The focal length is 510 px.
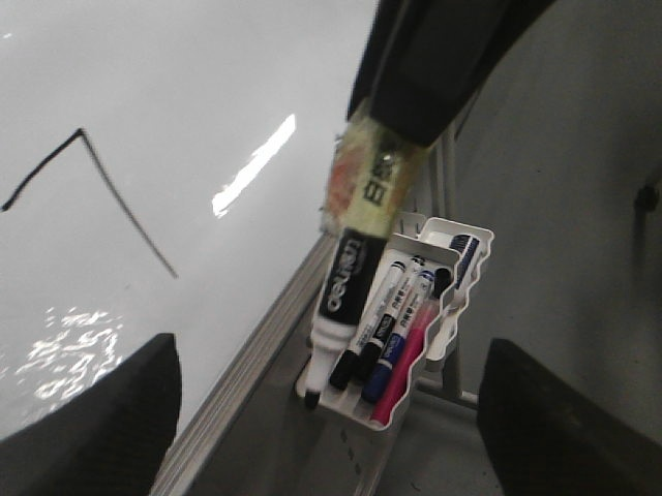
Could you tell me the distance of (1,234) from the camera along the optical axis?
0.752 ft

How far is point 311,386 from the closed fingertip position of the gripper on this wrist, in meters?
0.06

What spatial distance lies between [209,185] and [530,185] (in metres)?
1.71

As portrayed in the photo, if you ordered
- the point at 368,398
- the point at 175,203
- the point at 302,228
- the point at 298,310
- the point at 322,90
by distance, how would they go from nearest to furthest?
the point at 175,203
the point at 298,310
the point at 302,228
the point at 322,90
the point at 368,398

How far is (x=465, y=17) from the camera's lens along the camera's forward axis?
0.14 metres

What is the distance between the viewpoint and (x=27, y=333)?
0.23m

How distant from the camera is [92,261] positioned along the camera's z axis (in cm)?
24.8

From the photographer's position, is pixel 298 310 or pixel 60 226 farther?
pixel 298 310

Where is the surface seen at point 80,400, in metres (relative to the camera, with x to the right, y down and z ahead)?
(-0.040, 0.028, 0.082)

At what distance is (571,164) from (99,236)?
74.95 inches

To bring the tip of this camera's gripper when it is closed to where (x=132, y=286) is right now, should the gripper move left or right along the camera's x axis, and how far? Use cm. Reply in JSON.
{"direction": "left", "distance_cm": 9.9}

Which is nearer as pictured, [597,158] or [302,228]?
[302,228]

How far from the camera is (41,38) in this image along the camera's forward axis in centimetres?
26.3

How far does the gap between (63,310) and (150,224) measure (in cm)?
5.9

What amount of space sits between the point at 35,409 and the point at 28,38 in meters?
0.18

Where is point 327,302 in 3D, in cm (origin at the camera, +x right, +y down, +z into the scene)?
(-0.1, 2.3, 15.6)

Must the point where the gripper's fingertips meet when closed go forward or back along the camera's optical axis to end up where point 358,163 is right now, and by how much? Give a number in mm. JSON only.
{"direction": "forward", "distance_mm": 42}

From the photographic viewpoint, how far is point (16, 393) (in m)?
0.22

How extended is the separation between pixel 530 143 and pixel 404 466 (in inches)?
52.16

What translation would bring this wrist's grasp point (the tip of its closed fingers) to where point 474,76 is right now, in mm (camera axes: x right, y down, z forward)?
(40, -75, 27)

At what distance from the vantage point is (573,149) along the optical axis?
191.8 cm

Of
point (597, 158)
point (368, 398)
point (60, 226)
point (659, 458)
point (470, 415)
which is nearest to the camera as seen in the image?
point (659, 458)

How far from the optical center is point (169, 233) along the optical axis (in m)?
0.27

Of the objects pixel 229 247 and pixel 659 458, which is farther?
pixel 229 247

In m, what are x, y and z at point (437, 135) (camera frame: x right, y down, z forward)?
(0.031, -0.027, 0.151)

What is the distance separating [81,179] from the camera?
0.26 m
